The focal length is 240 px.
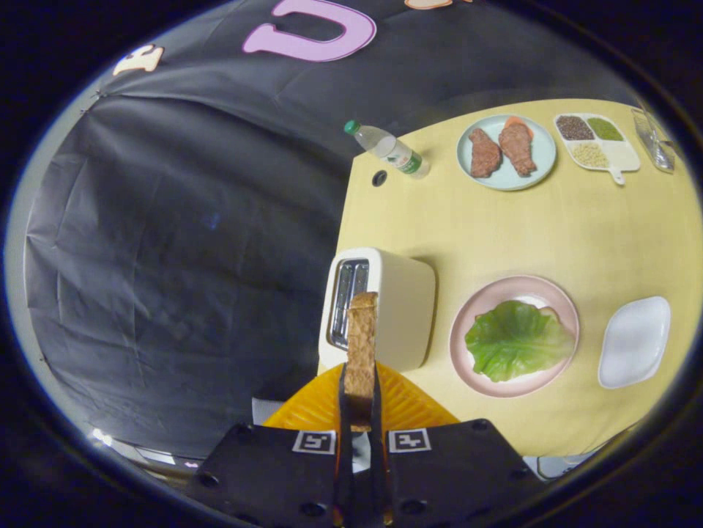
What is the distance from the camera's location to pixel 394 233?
544mm

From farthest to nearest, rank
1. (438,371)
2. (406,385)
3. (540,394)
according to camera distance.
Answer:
(438,371)
(540,394)
(406,385)

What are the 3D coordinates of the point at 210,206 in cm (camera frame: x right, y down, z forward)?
(-45.2, -21.5, 65.6)

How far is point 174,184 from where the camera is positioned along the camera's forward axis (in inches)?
22.45

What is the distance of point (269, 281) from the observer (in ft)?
2.646

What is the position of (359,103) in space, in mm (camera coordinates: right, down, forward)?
(16, -557, 567)

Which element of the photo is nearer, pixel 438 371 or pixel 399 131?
pixel 438 371

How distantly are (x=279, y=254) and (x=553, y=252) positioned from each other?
2.556ft

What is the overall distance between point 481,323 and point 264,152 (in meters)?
0.837

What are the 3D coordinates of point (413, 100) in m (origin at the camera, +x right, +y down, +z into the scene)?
(0.169, -0.544, 0.518)

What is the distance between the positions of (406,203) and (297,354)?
0.767m

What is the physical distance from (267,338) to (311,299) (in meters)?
0.242

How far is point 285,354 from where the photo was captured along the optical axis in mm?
868

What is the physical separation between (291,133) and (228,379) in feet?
3.534

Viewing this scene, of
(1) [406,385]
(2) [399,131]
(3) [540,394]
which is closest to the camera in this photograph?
(1) [406,385]

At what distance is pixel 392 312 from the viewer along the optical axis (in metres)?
0.330

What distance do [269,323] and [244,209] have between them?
1.541 feet

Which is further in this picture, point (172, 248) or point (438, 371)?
point (172, 248)

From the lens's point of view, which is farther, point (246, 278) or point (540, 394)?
point (246, 278)

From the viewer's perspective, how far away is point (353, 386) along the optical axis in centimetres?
10.5

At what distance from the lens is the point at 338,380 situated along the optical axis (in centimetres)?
11.6

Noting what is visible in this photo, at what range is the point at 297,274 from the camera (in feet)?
2.820

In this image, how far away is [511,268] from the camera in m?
0.324
